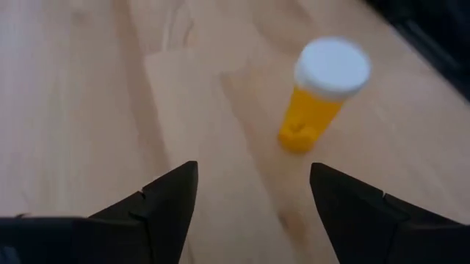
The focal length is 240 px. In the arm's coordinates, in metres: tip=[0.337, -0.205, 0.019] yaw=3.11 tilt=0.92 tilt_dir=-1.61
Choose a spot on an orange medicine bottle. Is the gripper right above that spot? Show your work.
Orange medicine bottle: pixel (333, 68)
Going straight down, the gripper lands at: (253, 201)
Gap right in the image ≈ 0.027 m
Gap up in the image ≈ 0.027 m
Image right, in the arm's axes = (cos(yaw), sin(yaw)) = (cos(3.11), sin(3.11)) = (-1.000, 0.032)
Image up, in the arm's axes = (-sin(yaw), cos(yaw)) = (-0.032, -1.000)
Move = gap right × image right + gap up × image up = 0.027 × (-1.000, 0.032) + 0.027 × (-0.032, -1.000) = (-0.028, -0.026) m
Target = tip + move = (0.337, -0.205) + (-0.028, -0.026) = (0.309, -0.231) m
Distance to move = √((-0.028)² + (-0.026)²) = 0.038 m
Lined up (within 0.02 m)? 0.038 ≥ 0.02, so no
